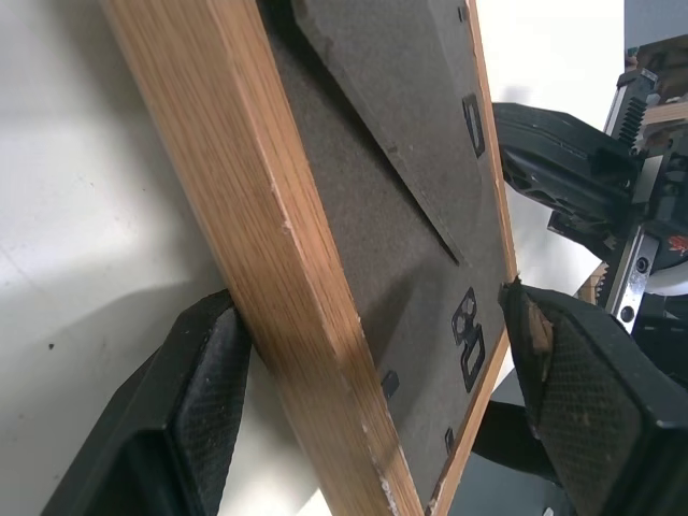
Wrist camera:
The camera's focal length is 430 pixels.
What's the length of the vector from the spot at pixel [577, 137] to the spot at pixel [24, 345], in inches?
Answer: approx. 7.6in
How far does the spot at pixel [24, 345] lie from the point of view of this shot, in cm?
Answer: approx. 7.2cm
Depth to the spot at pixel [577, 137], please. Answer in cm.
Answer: approx. 17.2cm
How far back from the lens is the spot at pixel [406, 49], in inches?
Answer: approx. 4.0in
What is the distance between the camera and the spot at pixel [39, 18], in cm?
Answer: approx. 6.9cm
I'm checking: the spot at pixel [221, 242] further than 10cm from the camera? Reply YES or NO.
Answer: NO
